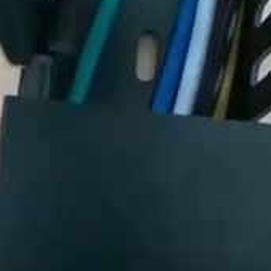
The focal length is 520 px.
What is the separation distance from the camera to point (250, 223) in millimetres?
81

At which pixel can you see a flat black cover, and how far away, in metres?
[154, 255], 0.077 metres

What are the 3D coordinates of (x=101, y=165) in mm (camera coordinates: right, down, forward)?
(-5, 5, 80)

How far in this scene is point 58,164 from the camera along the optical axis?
3.10 inches

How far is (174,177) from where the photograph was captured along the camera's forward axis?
0.081 meters

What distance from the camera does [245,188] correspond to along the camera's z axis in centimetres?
8.2

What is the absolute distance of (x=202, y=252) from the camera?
79 millimetres

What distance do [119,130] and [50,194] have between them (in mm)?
15

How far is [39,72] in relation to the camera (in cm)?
9.0

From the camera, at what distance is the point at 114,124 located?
0.081m

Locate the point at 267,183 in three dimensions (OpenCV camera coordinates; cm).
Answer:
(2.0, 0.8, 8.2)

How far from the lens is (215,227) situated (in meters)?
0.080

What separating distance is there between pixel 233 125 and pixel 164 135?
0.036 ft
